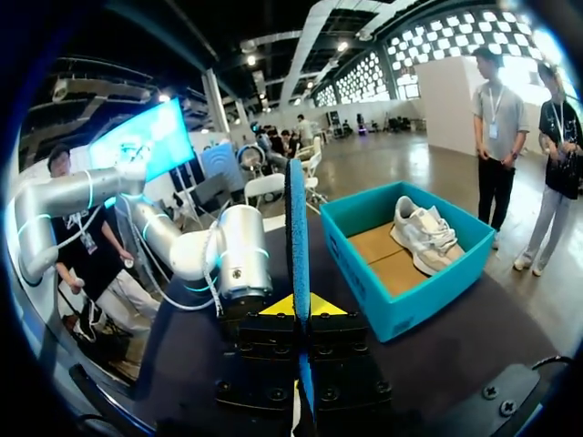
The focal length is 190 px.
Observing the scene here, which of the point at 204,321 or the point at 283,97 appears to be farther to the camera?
the point at 283,97

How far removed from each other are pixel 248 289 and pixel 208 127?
23.834 feet

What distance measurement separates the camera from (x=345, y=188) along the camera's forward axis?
3216mm

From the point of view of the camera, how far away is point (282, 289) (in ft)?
1.602

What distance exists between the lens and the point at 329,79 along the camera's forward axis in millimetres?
6286

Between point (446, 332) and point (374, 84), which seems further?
point (374, 84)

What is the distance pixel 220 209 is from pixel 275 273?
229.1 centimetres

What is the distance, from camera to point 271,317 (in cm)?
8.4

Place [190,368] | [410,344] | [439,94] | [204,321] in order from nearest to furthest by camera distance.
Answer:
1. [410,344]
2. [190,368]
3. [204,321]
4. [439,94]

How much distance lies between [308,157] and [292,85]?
5665mm

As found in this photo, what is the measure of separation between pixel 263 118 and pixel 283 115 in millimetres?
780

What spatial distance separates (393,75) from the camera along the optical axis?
460.6 cm

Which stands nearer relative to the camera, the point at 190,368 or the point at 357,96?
the point at 190,368

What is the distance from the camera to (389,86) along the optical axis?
4.966m

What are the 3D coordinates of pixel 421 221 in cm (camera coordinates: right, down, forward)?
(28.1, -0.5, 40.1)

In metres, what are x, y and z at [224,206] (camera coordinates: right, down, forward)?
(-1.138, -0.253, 2.560)

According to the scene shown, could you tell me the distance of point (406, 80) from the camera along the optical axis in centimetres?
438.2

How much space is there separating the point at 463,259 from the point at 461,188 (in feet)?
9.776

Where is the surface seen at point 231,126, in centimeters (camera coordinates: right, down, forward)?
(-282.1, -380.6, 638.0)

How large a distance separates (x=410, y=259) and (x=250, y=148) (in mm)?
3020

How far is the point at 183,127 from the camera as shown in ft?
4.333

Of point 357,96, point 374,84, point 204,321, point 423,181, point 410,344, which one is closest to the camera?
point 410,344

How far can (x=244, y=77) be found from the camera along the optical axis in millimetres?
5412
